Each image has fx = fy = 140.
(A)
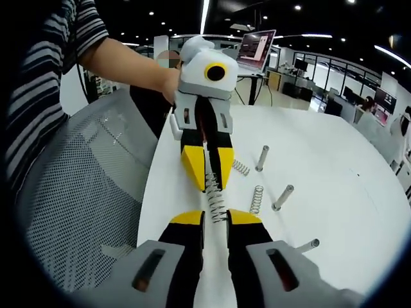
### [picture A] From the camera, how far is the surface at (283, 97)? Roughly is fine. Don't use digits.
Three hundred fifty-two centimetres.

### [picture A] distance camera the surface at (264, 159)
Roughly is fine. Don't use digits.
Twenty-five centimetres.

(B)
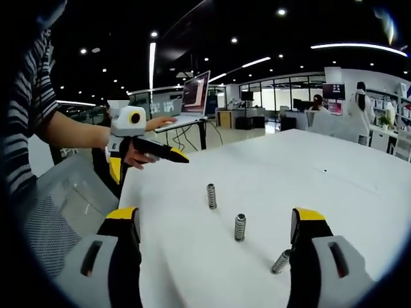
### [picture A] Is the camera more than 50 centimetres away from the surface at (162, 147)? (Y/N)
N.

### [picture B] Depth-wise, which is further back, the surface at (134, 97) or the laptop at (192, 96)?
The surface at (134, 97).

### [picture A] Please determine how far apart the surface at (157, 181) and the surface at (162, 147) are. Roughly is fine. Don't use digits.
Eleven centimetres.

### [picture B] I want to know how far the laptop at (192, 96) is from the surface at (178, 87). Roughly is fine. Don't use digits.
Five hundred twenty-two centimetres.

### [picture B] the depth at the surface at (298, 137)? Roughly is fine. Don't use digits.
Seventy-seven centimetres.

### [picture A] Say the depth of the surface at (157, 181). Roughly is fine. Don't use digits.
Twenty-four centimetres.

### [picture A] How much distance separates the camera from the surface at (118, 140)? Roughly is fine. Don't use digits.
Twenty-three centimetres.

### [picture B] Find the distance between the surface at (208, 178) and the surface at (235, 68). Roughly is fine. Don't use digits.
Five hundred forty-three centimetres.

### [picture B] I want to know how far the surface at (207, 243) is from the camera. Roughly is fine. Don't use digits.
Nineteen centimetres.

